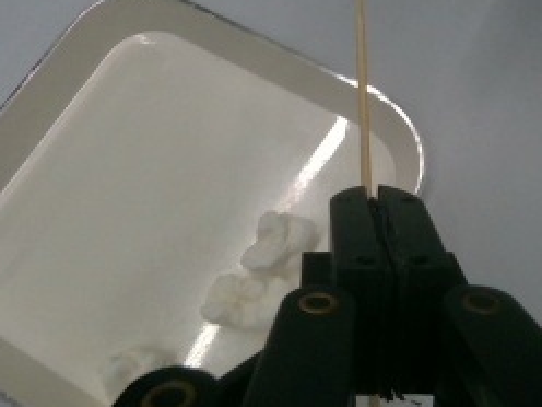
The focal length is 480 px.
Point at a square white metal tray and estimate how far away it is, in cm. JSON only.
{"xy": [173, 128], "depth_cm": 19.1}
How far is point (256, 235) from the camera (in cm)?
17.7
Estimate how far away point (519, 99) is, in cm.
19.4
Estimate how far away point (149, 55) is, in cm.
20.0
